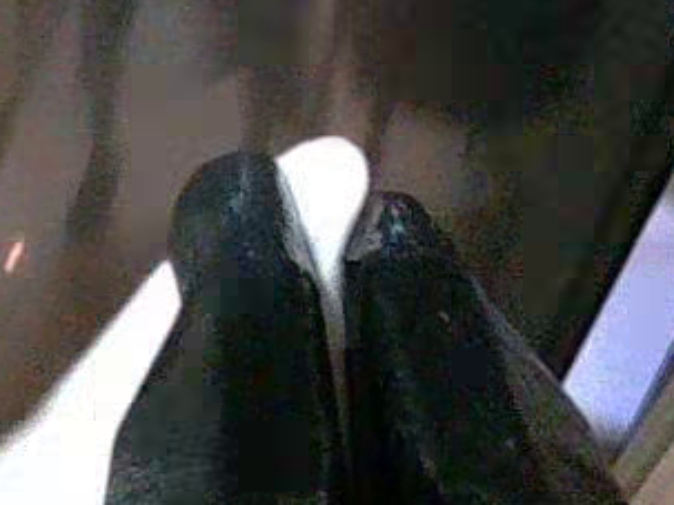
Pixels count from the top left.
<question>What's the z-distance of the spot at (316,272) from the camera?</question>
<answer>8 cm</answer>
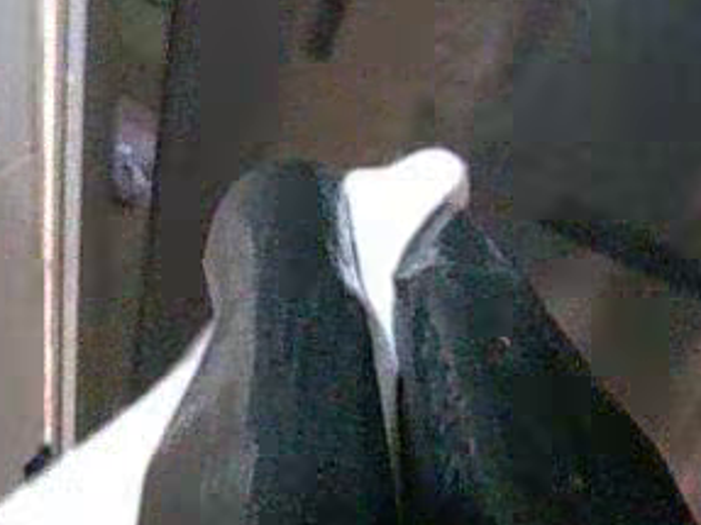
<question>What's the z-distance of the spot at (130,235) from the camera?</question>
<answer>51 cm</answer>
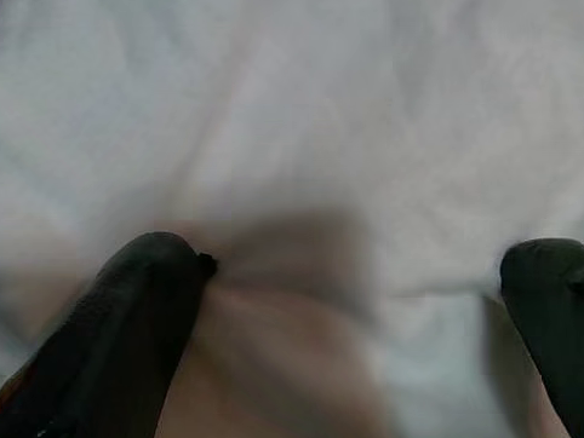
<question>What's the z-distance of the spot at (463,396) from the camera?</question>
<answer>10 cm</answer>
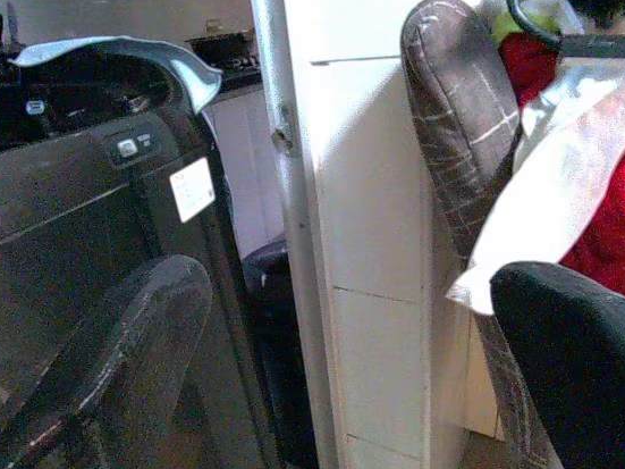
<question>What's the z-distance of the spot at (613,200) from the camera?</question>
<answer>29 cm</answer>
